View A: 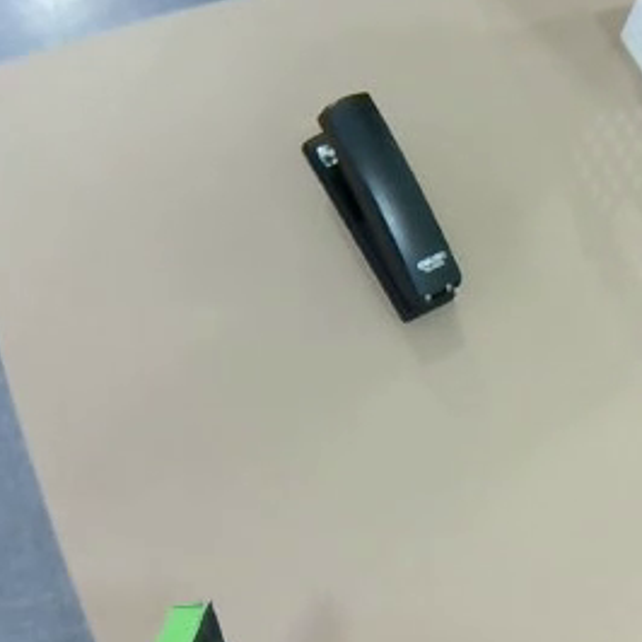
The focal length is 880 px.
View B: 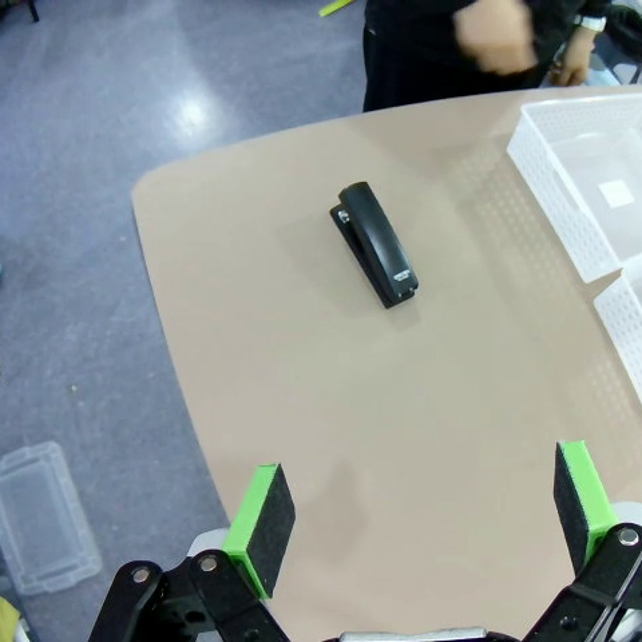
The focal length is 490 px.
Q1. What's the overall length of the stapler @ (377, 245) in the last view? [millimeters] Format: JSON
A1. {"result_mm": 119}

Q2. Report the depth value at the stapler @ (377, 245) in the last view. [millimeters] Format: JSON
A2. {"result_mm": 435}

